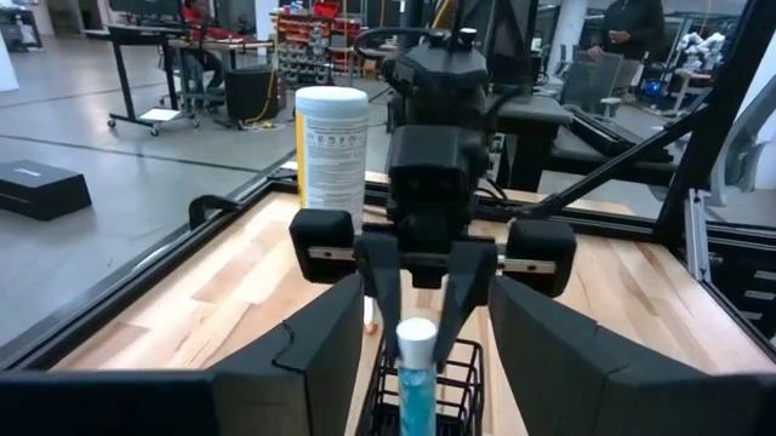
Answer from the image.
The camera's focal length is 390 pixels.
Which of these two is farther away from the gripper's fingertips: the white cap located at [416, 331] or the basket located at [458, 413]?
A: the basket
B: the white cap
A
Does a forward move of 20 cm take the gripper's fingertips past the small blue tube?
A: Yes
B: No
A
